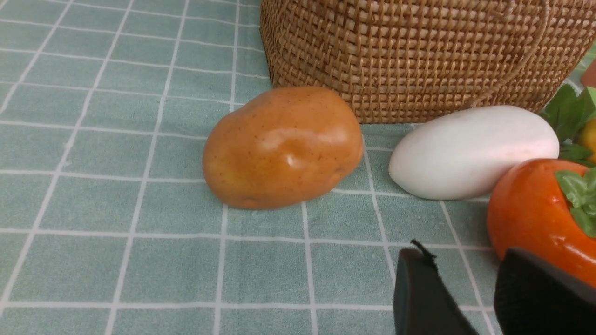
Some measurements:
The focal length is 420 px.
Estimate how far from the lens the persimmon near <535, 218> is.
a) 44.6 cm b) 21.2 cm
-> b)
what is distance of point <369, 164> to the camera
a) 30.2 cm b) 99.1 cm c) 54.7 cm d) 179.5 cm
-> a)
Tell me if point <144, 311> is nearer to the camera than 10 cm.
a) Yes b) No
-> b)
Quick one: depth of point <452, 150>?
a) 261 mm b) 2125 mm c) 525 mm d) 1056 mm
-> a)
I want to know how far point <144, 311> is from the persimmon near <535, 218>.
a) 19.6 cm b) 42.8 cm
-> a)
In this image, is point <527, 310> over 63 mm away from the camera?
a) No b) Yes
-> b)
